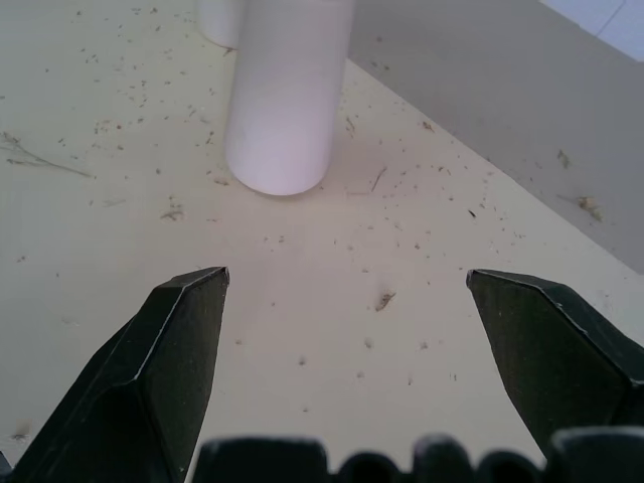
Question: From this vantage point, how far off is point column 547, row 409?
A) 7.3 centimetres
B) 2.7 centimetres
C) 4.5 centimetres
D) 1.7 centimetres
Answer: A) 7.3 centimetres

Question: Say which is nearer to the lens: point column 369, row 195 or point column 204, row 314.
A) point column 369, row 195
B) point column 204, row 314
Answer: B) point column 204, row 314

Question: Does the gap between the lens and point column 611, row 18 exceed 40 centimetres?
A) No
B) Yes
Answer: B) Yes

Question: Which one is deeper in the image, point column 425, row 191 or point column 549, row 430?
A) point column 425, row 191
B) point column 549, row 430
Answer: A) point column 425, row 191

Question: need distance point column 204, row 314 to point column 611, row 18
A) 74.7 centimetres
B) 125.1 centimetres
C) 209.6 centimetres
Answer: A) 74.7 centimetres

